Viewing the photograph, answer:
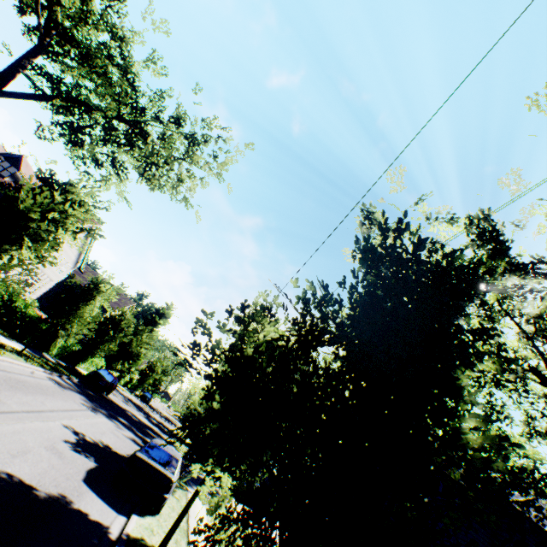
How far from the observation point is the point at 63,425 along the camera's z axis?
35.3ft

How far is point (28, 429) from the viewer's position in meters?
8.32

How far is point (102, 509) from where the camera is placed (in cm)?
732

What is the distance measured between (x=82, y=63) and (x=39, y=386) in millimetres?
18007

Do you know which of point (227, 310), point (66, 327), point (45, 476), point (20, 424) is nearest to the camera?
point (227, 310)

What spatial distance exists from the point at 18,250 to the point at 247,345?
36.4 ft

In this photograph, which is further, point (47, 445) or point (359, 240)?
point (47, 445)

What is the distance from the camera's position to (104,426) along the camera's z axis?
1497 centimetres

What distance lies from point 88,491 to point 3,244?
805 cm

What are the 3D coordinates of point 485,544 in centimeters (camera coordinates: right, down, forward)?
(911, 1168, 1177)

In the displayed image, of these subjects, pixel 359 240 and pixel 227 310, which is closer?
pixel 227 310

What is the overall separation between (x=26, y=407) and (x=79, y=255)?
99.6 feet

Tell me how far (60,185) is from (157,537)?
1260 centimetres

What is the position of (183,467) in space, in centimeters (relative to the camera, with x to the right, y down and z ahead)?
(-389, 839, 1180)

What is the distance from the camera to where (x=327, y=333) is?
3199 mm

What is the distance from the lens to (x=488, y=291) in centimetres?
338

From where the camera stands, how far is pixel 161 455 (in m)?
9.90

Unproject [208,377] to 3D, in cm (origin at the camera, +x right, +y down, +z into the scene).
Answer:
(-66, 107, 282)

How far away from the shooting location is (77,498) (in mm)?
6906

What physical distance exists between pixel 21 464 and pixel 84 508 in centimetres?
183

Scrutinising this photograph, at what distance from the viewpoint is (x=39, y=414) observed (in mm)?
10023

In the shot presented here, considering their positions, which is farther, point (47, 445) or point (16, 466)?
point (47, 445)

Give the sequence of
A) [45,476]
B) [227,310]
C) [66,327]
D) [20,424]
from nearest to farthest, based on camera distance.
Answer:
1. [227,310]
2. [45,476]
3. [20,424]
4. [66,327]
